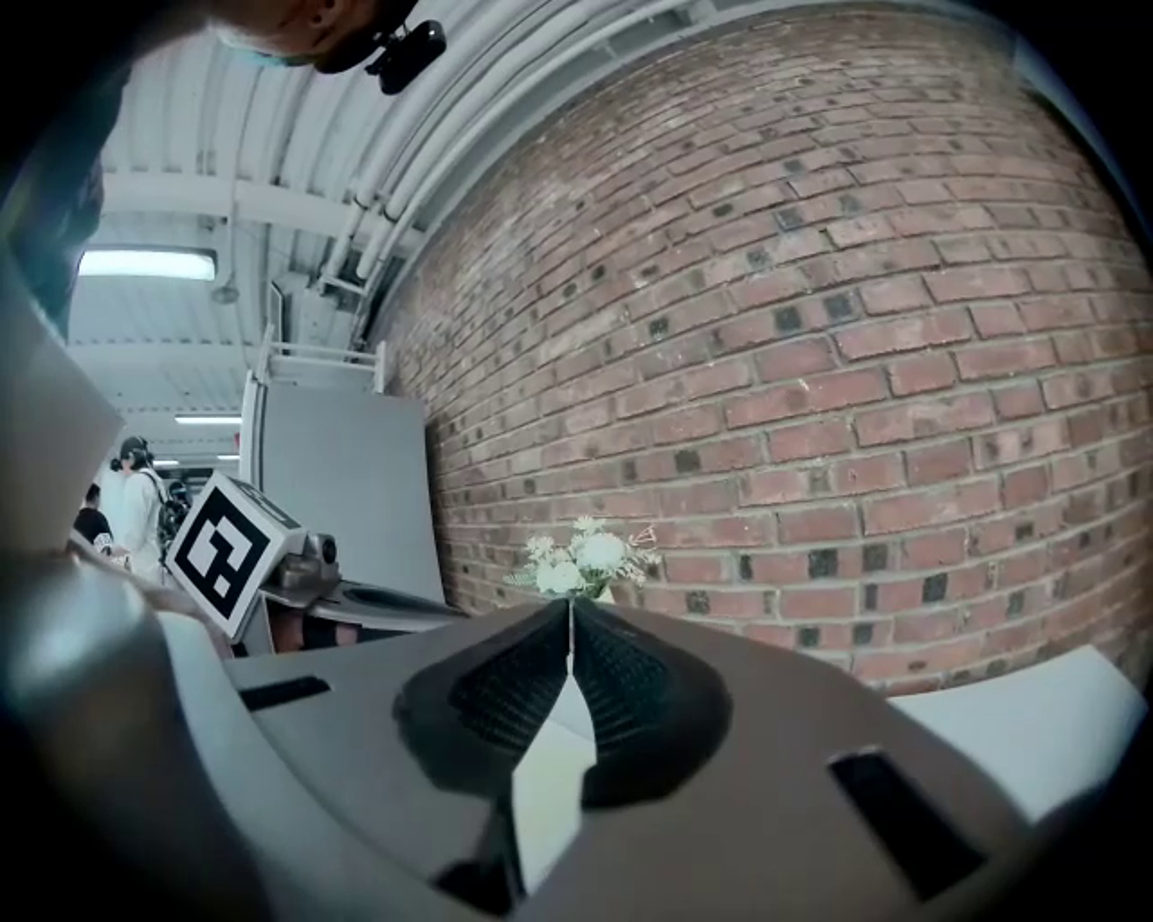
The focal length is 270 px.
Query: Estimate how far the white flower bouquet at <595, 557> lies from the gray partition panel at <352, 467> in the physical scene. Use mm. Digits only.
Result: 717
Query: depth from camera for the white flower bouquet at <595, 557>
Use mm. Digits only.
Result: 400
